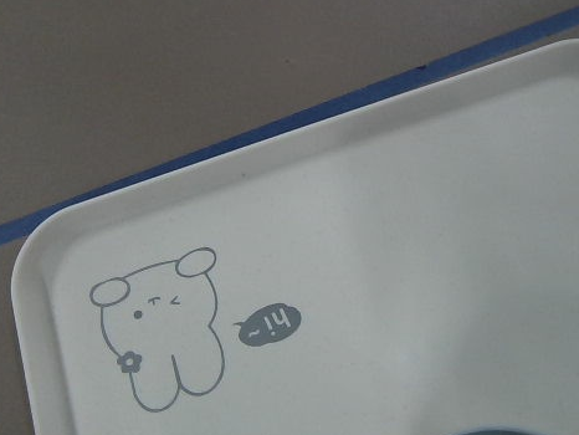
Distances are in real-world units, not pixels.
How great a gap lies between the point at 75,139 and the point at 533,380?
243 millimetres

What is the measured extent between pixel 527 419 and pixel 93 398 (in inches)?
7.30

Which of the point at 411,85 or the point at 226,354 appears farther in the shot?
the point at 411,85

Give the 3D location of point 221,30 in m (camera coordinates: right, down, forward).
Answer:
(-0.035, -0.098, 0.304)

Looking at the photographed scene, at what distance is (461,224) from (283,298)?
0.288ft

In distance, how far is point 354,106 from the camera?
28.4 cm

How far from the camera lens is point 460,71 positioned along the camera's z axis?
11.15 inches

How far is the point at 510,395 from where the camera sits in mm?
239

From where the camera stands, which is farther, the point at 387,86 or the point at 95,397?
the point at 387,86

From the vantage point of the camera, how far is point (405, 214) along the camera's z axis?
26.5cm

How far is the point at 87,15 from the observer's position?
0.315 meters

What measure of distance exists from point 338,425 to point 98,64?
216 mm

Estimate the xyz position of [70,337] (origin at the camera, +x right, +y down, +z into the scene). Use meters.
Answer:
(-0.099, 0.054, 0.267)

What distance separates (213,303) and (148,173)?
0.073 meters

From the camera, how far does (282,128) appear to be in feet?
0.936

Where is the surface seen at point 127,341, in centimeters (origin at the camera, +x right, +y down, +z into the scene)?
(-7.2, 5.5, 26.4)

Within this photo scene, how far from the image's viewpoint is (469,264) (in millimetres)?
256

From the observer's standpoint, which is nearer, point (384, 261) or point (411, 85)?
point (384, 261)

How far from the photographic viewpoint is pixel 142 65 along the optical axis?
0.995 feet

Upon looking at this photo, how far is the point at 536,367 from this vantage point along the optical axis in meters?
0.241

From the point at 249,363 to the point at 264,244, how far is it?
0.054m
